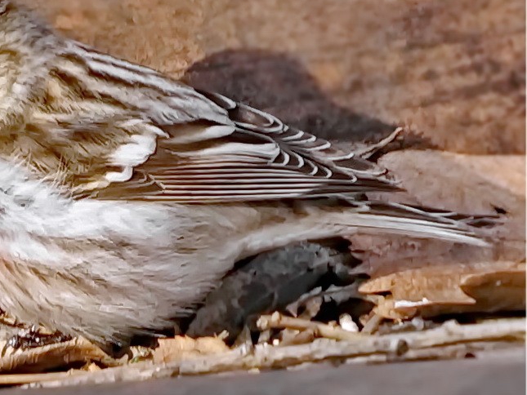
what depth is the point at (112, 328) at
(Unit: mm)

266 mm

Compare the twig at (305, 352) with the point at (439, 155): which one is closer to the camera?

the twig at (305, 352)

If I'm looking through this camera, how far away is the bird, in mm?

256 mm

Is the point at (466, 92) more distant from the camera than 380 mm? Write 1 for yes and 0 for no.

0

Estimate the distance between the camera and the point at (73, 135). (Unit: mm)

260 mm

